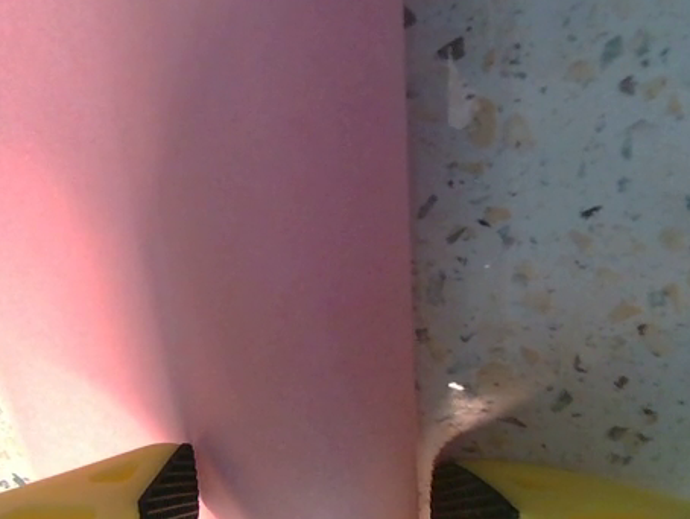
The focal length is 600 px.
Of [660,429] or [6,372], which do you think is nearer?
[660,429]

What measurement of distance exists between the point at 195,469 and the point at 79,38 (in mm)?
68

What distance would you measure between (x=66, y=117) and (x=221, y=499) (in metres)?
0.069

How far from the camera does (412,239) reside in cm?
7.6

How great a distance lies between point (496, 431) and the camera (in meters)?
0.084

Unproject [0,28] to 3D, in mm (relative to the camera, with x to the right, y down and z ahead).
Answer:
(-48, -32, 80)

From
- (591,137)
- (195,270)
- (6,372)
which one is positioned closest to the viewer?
(591,137)

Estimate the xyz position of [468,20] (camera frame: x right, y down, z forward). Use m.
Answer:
(0.013, -0.026, 0.064)

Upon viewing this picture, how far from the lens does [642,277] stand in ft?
0.230

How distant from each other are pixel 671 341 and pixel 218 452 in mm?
70

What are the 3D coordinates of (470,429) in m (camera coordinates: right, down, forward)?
(0.018, 0.024, 0.086)

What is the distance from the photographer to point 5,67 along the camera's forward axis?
3.26 inches

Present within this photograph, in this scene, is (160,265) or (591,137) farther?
(160,265)

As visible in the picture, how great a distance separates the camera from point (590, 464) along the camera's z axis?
3.24 inches

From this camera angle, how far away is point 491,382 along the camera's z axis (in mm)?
81

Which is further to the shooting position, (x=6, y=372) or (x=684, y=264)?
(x=6, y=372)

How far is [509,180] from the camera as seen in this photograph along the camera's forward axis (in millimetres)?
70

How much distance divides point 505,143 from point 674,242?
0.071 ft

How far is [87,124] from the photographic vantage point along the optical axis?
0.082 metres

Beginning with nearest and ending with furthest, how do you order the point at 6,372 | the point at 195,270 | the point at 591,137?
the point at 591,137
the point at 195,270
the point at 6,372

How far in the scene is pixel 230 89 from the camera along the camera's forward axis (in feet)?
0.239

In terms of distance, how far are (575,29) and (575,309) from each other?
1.28 inches

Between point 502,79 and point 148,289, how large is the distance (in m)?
0.059
